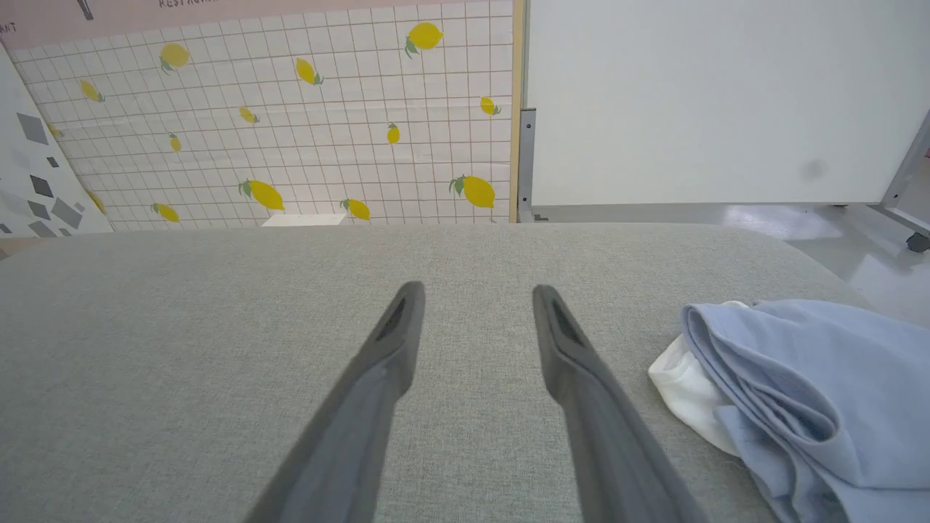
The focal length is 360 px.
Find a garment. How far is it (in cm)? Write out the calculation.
Pixel: (692, 396)
Edge pixels: (677, 418), (718, 388)
Apparent size = sqrt((718 - 677)^2 + (418 - 388)^2) = 51 px
True size: about 3.0 cm
Depth = focal length * true size / apparent size = 360 * 3.0 / 51 = 21.2 cm
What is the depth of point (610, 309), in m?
0.304
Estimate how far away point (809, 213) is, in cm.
120.3
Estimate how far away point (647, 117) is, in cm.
98.9
